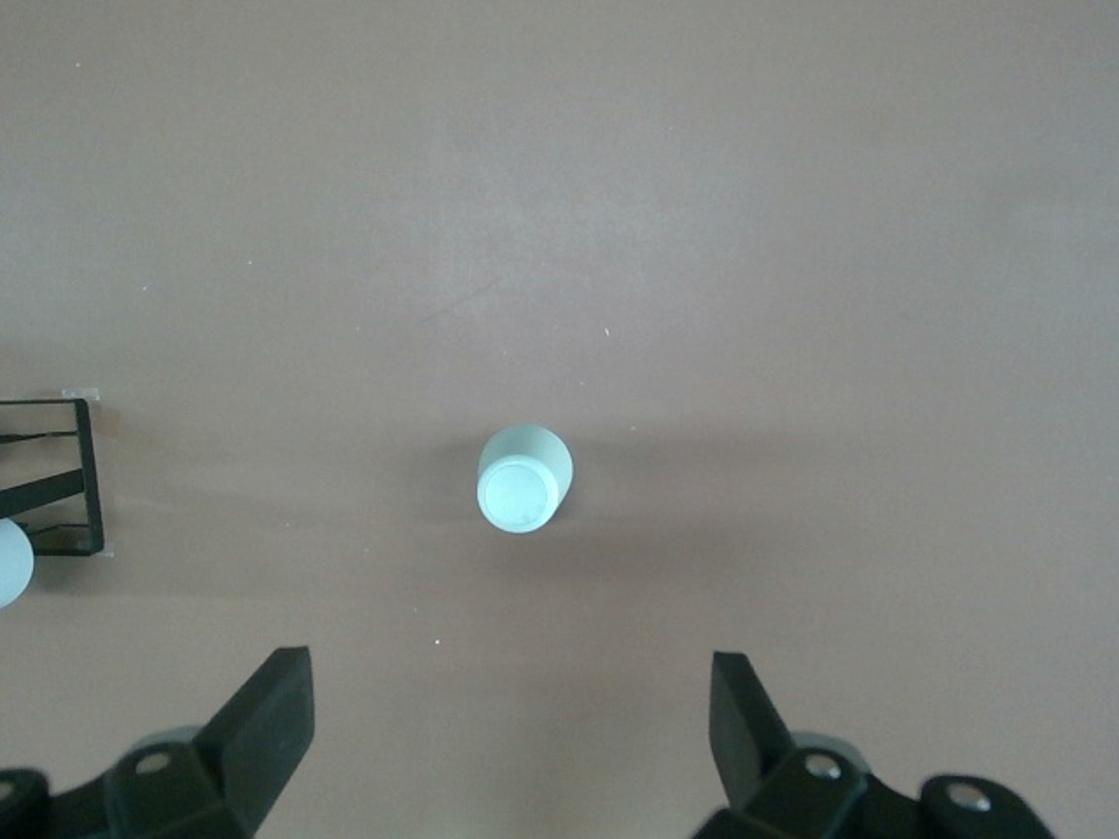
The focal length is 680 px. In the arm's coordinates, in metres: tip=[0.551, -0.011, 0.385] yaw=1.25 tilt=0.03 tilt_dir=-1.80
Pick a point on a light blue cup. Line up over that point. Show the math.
Light blue cup: pixel (527, 467)
Spot straight below the gripper: (558, 443)
Gap right in the picture ≈ -0.020 m
Gap up in the picture ≈ -0.007 m
Picture right, in the arm's axes = (cos(yaw), sin(yaw)) = (cos(1.25), sin(1.25)) = (0.315, 0.949)
Picture up, in the arm's axes = (-sin(yaw), cos(yaw)) = (-0.949, 0.315)
Move = gap right × picture right + gap up × picture up = -0.020 × (0.315, 0.949) + (-0.007) × (-0.949, 0.315) = (0.000, -0.021) m
Target = tip + move = (0.551, -0.011) + (0.000, -0.021) = (0.551, -0.032) m
Distance to move = √(0.000² + (-0.021)²) = 0.021 m
Lined up before moving (within 0.02 m)? 0.021 ≥ 0.02, so no
